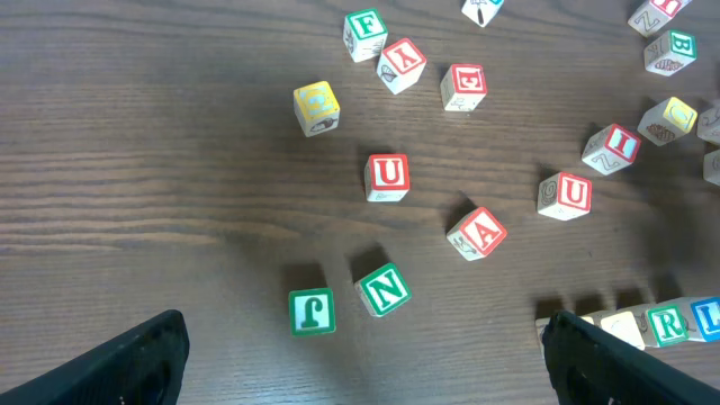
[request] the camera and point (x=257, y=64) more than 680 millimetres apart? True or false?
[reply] false
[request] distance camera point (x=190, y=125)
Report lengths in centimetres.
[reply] 30.8 centimetres
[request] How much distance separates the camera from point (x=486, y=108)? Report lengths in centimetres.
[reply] 35.4 centimetres
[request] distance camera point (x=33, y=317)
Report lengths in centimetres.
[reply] 25.3 centimetres
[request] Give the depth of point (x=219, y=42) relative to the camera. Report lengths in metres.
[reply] 0.334 metres
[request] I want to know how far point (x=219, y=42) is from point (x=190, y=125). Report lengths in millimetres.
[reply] 88 millimetres
